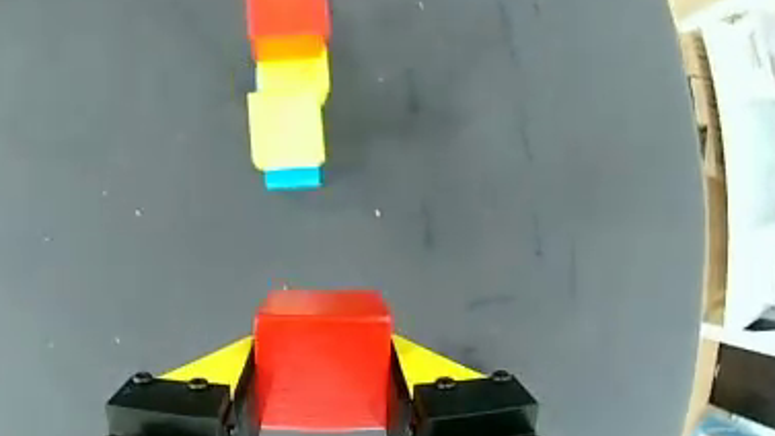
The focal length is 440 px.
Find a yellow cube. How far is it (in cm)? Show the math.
Location: (286, 126)
Edge pixels: (284, 93), (288, 167)
Size in pixels = sqrt((288 - 284)**2 + (167 - 93)**2) = 74 px
Physical size ~ 3.2 cm
Distance = focal length * physical size / size in pixels = 440 * 3.2 / 74 = 19.0 cm
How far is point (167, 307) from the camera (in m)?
0.258
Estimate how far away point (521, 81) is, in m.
0.290
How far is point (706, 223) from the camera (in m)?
0.304
